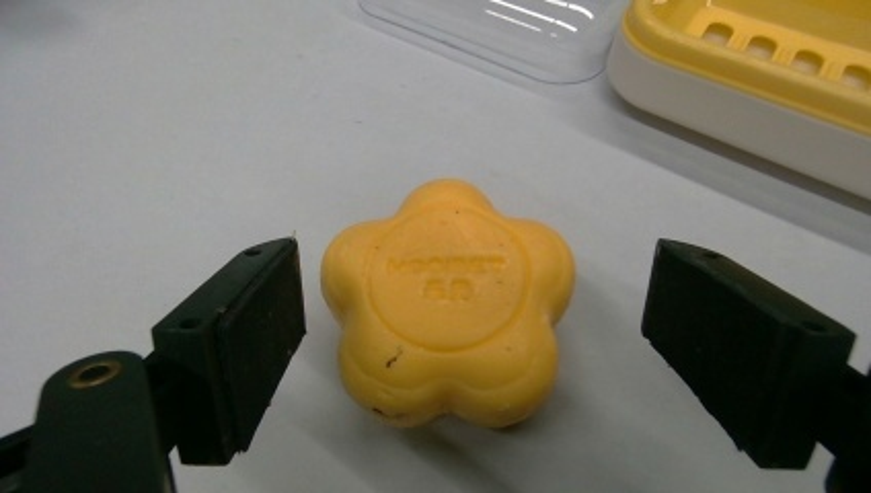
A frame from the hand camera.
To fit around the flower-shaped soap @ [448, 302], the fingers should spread 5.8 cm.
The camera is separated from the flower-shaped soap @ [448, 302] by 10.2 cm.
